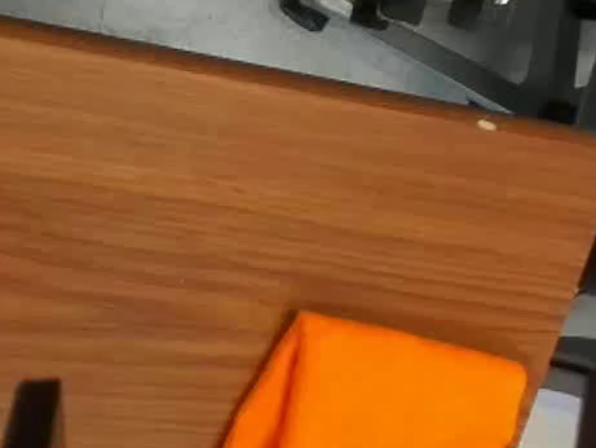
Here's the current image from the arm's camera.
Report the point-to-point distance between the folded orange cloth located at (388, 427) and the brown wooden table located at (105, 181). Roughly 204 mm
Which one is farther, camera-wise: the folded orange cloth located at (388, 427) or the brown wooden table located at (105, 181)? The folded orange cloth
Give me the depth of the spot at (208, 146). Roughly 457 mm
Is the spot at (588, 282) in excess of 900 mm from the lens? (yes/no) No
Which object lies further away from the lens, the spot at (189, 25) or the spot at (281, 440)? The spot at (189, 25)
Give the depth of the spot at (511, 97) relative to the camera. Roughly 1165 mm
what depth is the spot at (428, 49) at Roughly 1146 mm
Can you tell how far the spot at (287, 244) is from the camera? Roughly 488 mm
